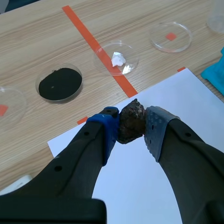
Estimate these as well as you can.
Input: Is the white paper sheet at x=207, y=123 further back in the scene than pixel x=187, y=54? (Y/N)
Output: N
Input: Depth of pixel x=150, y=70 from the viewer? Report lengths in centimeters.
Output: around 36.3 cm
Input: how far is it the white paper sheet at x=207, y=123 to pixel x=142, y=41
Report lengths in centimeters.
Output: around 22.2 cm
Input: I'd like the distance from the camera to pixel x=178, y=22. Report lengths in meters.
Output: around 0.428 m
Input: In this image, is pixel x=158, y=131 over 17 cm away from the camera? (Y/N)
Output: N
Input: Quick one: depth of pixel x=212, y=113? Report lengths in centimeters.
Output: around 31.0 cm
